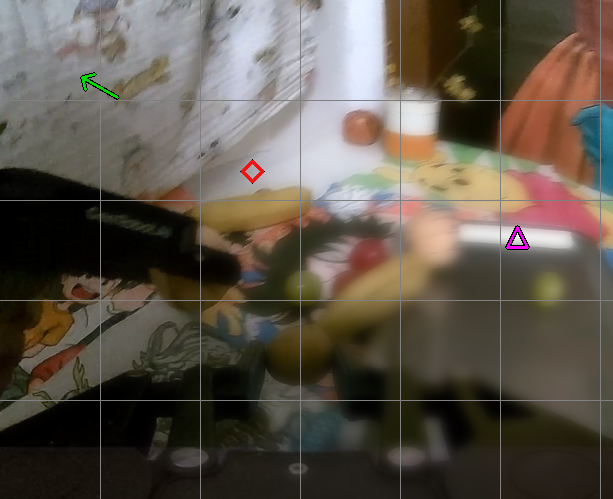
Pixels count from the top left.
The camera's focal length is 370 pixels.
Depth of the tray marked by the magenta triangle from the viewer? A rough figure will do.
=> about 313 mm
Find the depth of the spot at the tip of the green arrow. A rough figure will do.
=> about 253 mm
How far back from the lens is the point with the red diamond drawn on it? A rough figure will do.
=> about 500 mm
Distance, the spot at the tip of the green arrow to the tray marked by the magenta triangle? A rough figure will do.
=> about 425 mm
